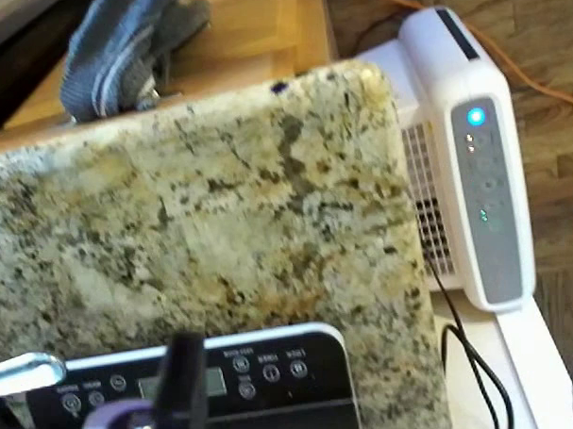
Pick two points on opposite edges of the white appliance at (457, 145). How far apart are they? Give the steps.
True span ≈ 58.0 cm
Opposite edges: (414, 14), (512, 309)
Span in pixels = √((512 - 414)² + (309 - 14)²) = 311 px
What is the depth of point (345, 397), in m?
0.60
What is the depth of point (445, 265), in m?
1.20
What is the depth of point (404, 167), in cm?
54.5
